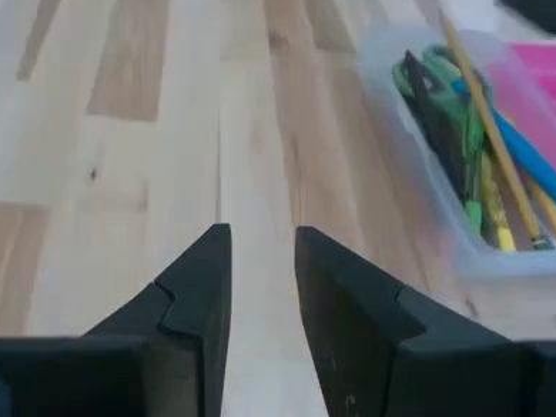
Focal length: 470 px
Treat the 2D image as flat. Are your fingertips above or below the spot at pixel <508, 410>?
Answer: Above
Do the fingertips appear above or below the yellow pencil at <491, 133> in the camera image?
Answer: Below
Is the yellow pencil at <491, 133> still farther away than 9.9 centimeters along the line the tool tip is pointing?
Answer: Yes
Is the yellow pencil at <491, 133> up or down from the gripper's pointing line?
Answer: Down
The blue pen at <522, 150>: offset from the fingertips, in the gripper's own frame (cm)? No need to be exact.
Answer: Right by 20 centimeters, down by 5 centimeters, forward by 21 centimeters
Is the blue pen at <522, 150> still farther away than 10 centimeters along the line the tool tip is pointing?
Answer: Yes
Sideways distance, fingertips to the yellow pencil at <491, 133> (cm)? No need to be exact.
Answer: Right by 18 centimeters
